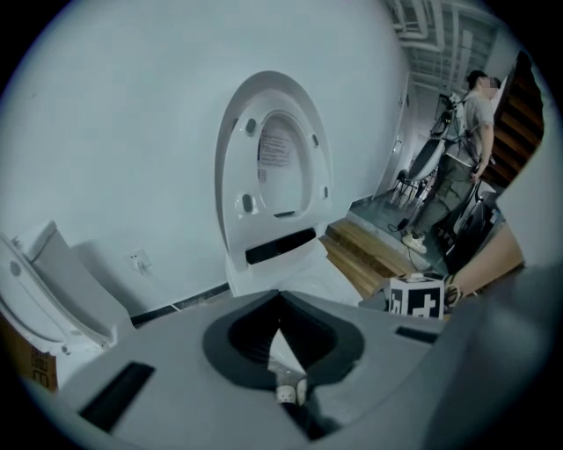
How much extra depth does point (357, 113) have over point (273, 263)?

9.0 inches.

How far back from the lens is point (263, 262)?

15.1 inches.

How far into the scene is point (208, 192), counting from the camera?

15.6 inches.

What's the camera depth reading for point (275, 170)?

15.6 inches.

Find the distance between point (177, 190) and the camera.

12.9 inches.

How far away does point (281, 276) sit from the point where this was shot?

16.5 inches.

